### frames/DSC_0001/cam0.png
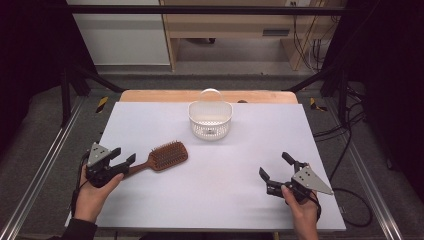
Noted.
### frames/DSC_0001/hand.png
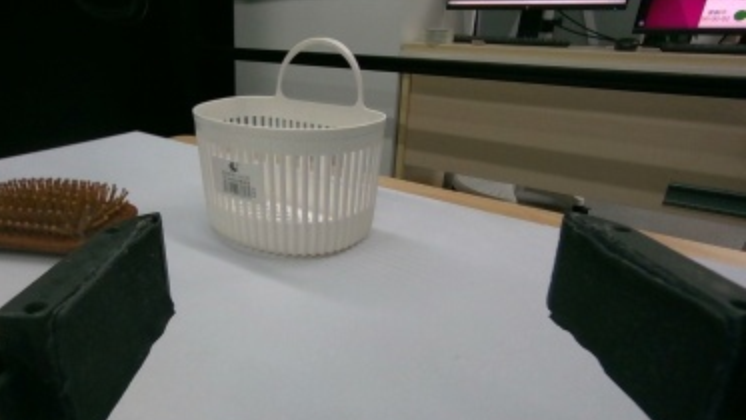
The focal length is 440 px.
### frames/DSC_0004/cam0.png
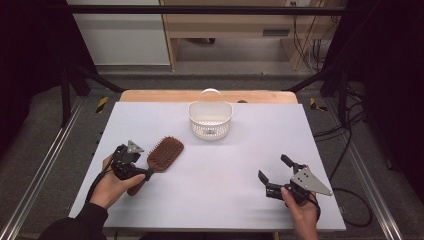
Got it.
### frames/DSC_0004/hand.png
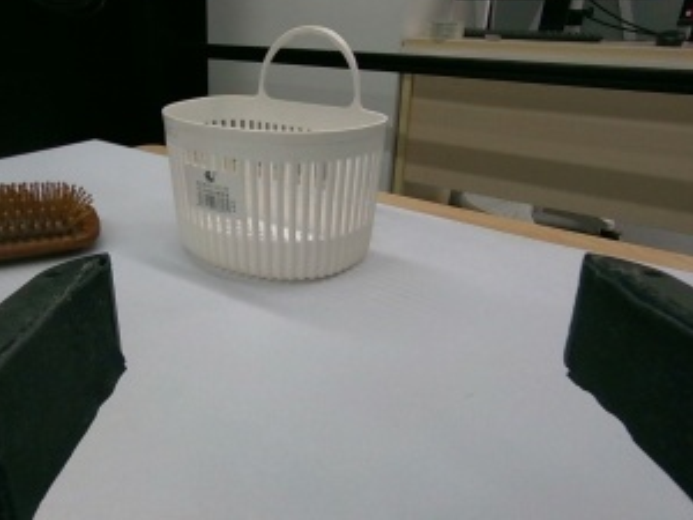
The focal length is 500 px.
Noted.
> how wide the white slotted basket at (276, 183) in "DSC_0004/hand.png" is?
5.6 inches
